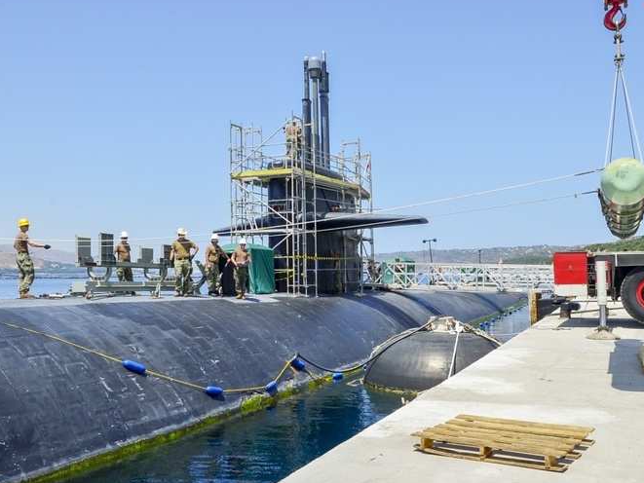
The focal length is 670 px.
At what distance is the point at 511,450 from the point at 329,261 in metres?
21.8

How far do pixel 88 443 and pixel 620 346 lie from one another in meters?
10.8

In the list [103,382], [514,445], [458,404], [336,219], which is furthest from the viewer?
[336,219]

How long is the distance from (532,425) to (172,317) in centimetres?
991

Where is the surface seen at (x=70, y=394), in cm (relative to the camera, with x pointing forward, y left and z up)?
(1054, 396, -242)

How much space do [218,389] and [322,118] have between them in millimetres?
23264

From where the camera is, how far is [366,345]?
21742mm

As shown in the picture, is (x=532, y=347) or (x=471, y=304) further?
(x=471, y=304)

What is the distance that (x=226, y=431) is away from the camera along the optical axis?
41.2 feet

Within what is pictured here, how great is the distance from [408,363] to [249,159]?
12.9m

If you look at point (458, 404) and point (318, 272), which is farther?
point (318, 272)

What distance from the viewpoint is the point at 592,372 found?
11312 millimetres

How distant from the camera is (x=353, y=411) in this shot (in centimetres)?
1498

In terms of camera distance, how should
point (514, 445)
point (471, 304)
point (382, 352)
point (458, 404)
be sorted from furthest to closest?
point (471, 304), point (382, 352), point (458, 404), point (514, 445)

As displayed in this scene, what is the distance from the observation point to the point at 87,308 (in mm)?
14579

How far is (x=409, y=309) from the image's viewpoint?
96.8 feet

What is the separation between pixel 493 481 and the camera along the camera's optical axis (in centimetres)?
596

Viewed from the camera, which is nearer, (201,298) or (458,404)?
(458,404)

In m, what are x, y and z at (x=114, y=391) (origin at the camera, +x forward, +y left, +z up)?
(11.33, 3.51, -2.55)

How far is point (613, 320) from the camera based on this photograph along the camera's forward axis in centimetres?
1918

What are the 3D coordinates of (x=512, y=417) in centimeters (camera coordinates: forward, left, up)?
(817, -233, -215)

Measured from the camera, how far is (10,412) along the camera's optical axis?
941 cm

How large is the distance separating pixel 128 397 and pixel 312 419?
420 centimetres
